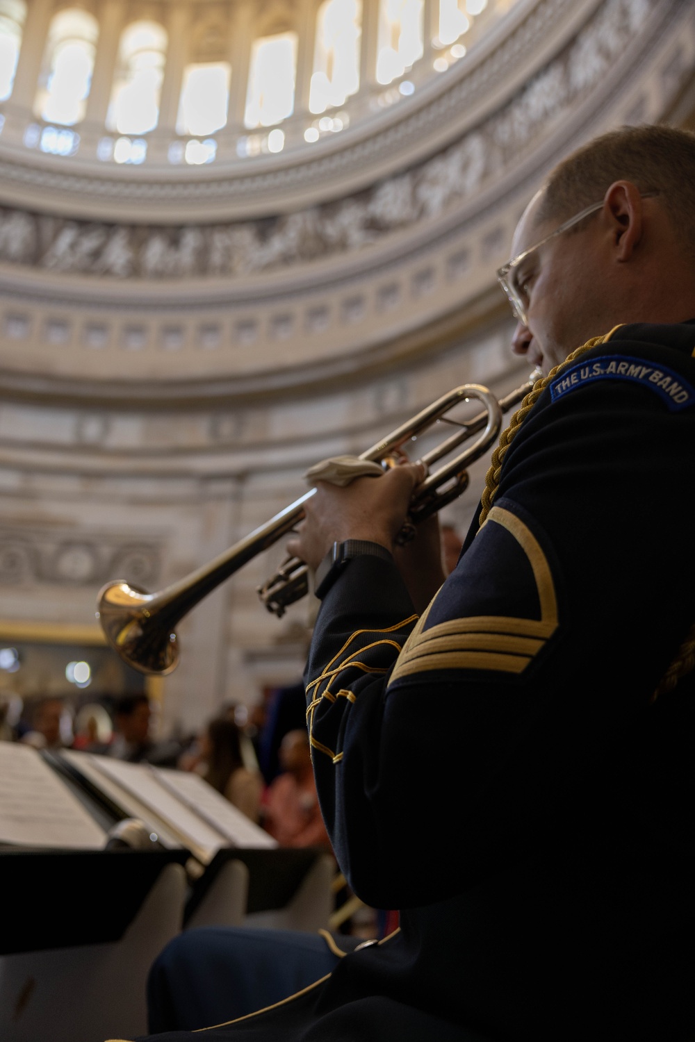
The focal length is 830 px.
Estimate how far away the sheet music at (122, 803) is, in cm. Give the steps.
Edge pixels: (66, 749), (175, 846)
Actual span ~ 40.7 cm
Span in pixels = sqrt((175 - 66)**2 + (846 - 749)**2) = 146 px
Depth = focal length * actual span / span in pixels = 830 * 40.7 / 146 = 231.4 cm
